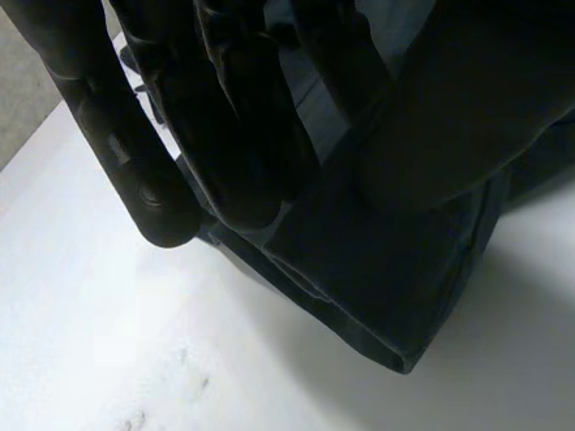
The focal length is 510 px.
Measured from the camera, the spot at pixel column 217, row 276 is 10 inches away.
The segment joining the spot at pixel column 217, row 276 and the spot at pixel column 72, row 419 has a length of 4 inches.
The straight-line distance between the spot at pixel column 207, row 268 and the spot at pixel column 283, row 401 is 4 inches.
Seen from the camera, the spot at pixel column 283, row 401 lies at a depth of 7 inches.
